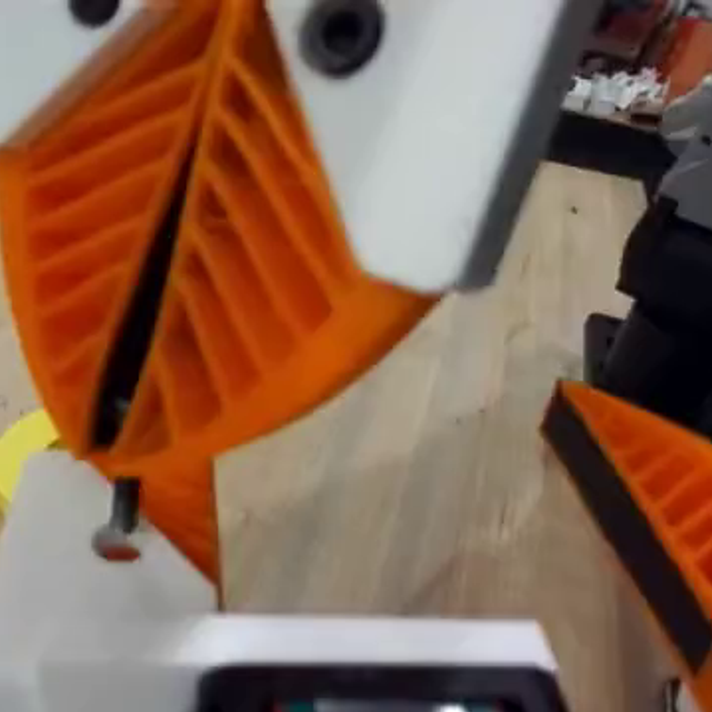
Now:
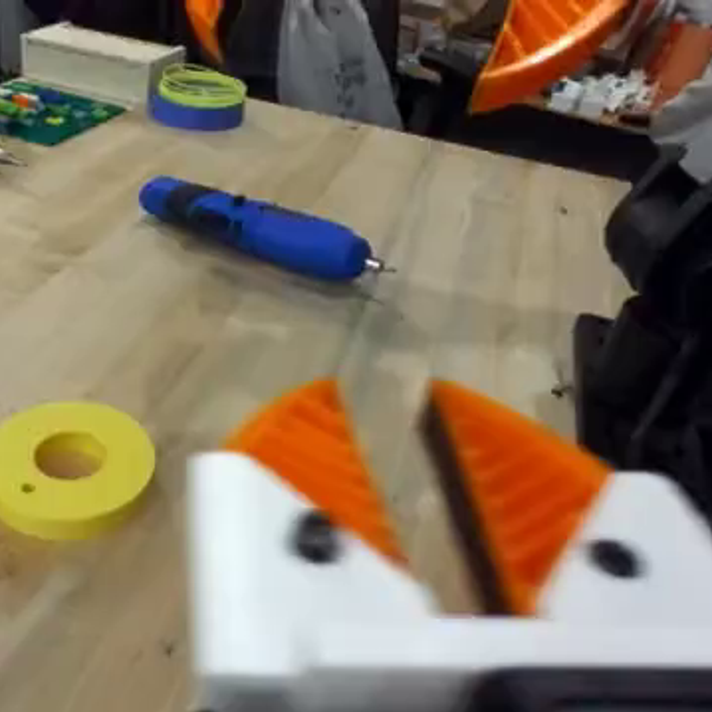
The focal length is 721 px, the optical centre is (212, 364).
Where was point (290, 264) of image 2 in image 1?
hidden
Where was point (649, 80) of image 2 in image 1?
[661, 78]
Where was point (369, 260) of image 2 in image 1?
hidden
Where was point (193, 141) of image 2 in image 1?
hidden
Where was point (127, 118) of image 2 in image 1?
hidden
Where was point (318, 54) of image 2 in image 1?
hidden
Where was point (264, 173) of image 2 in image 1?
hidden
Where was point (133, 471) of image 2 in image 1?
hidden
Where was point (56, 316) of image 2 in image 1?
hidden
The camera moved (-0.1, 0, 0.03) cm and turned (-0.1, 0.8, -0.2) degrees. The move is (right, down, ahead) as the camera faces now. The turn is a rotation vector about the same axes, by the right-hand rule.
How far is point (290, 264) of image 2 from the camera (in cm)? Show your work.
Same point in image 1: hidden, so can't triangulate
Depth ≈ 58.1 cm
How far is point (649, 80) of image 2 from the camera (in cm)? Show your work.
Same point in image 1: (661, 78)
Lens distortion: small
Corrected for the turn = (661, 78) rotated by (0.1, -0.8, 0.2) degrees = (648, 81)
Parallax in x = 648 − 649 = -1 px, too small to triangulate
Depth ≈ 166.6 cm
